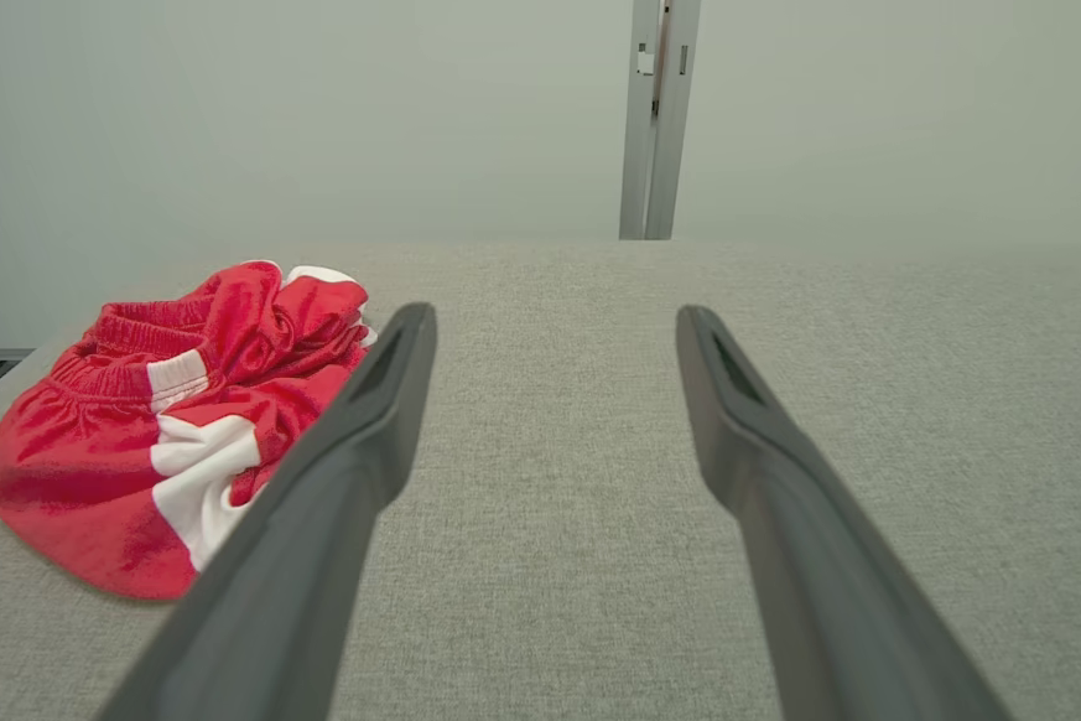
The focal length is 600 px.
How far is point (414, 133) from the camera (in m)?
0.791
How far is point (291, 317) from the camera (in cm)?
32.7
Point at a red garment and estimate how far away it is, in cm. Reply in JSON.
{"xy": [126, 481], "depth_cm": 23.6}
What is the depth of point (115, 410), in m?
0.261
